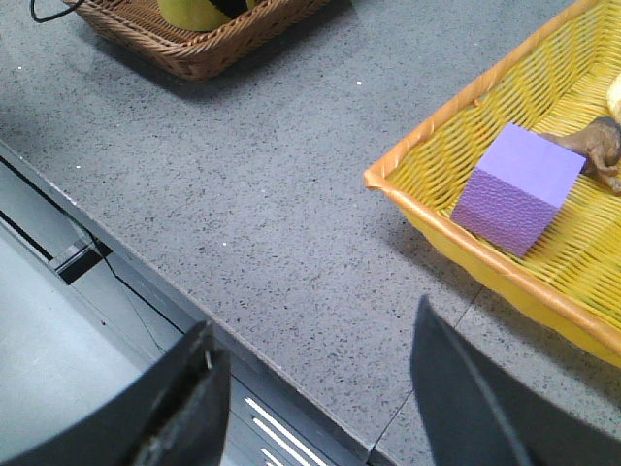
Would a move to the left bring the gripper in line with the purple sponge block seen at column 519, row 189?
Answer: No.
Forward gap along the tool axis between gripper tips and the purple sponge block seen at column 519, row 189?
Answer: Roughly 20.7 centimetres.
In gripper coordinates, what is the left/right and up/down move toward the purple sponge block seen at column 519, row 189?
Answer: 13.5 centimetres right, then 2.0 centimetres down.
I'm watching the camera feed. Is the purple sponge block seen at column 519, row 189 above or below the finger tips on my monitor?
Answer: Above.
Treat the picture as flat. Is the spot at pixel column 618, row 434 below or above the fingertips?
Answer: Below.
